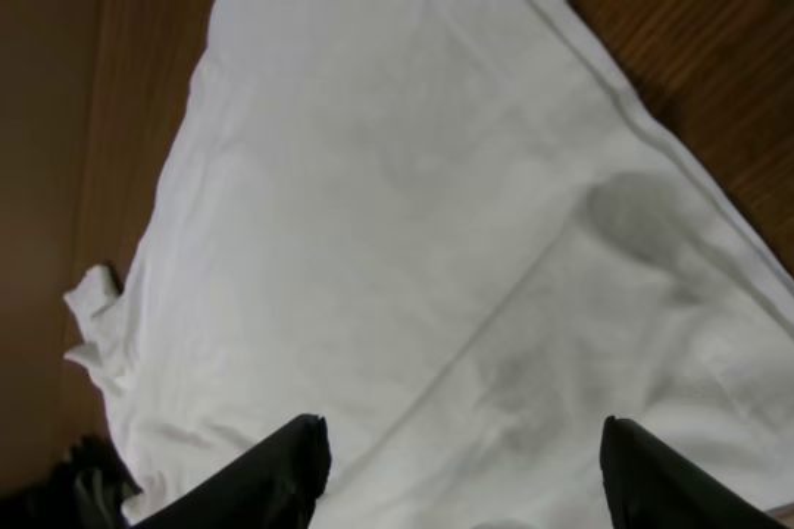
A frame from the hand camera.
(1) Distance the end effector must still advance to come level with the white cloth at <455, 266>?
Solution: About 4.5 inches
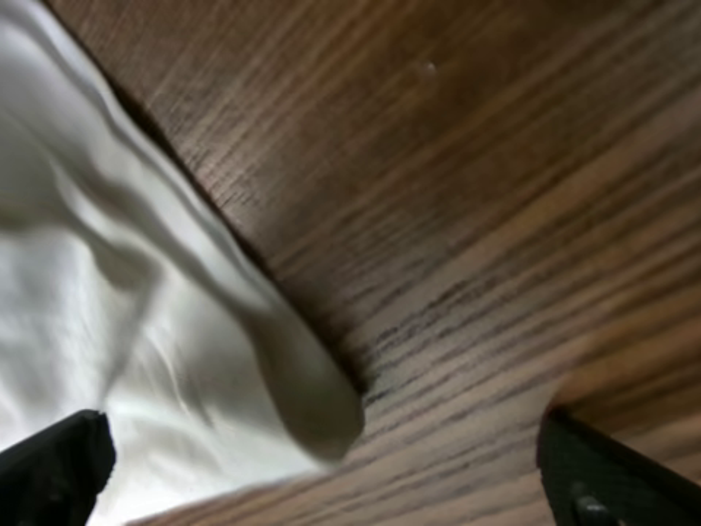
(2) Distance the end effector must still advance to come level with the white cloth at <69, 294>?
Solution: About 1.1 inches
